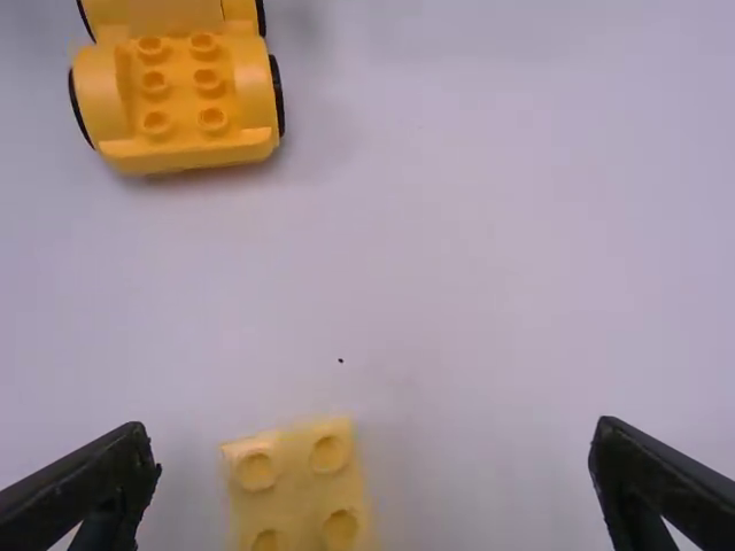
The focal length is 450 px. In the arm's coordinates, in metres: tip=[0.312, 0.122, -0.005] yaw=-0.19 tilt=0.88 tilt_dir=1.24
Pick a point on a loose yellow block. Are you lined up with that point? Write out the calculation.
Loose yellow block: at (301, 488)
Where the gripper would land if it went straight down: (360, 450)
Offset right in the image ≈ -0.014 m
Offset up in the image ≈ -0.008 m
Image right, in the arm's axes = (cos(yaw), sin(yaw)) = (cos(-0.19), sin(-0.19)) = (0.982, -0.189)
Image up, in the arm's axes = (-sin(yaw), cos(yaw)) = (0.189, 0.982)
Move = offset right × image right + offset up × image up = -0.014 × (0.982, -0.189) + (-0.008) × (0.189, 0.982) = (-0.015, -0.005) m
Target = tip + move = (0.312, 0.122) + (-0.015, -0.005) = (0.297, 0.117) m
Distance to move = √((-0.015)² + (-0.005)²) = 0.016 m
Lined up (within 0.02 m)? 0.016 < 0.02, so yes
